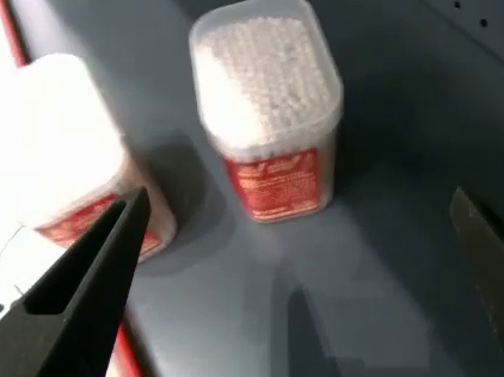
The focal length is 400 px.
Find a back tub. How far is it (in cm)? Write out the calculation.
Pixel: (269, 107)
Edge pixels: (203, 126), (343, 91)
Size in the image = sqrt((343 - 203)^2 + (126 - 91)^2) = 144 px
True size: about 6.6 cm
Depth = focal length * true size / size in the image = 400 * 6.6 / 144 = 18.3 cm
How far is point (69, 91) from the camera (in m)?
0.20
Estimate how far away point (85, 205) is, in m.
0.18
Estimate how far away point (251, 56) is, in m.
0.19
